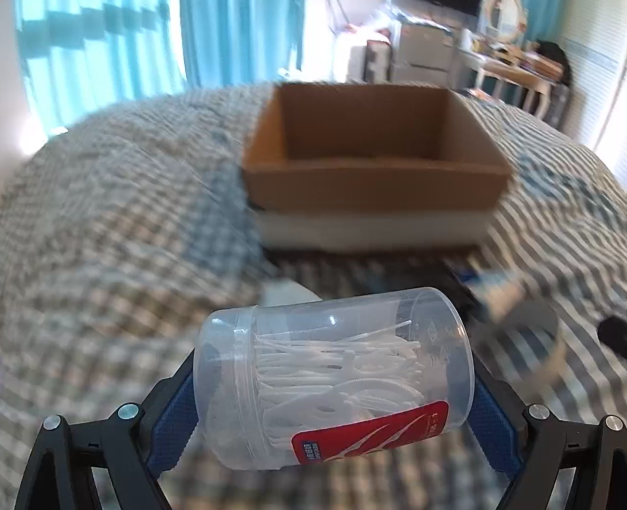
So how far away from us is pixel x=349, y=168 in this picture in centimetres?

Approximately 20.6 centimetres

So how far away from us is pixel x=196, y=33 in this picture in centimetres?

Approximately 166.7 centimetres

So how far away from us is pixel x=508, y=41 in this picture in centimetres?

Approximately 162.0 centimetres

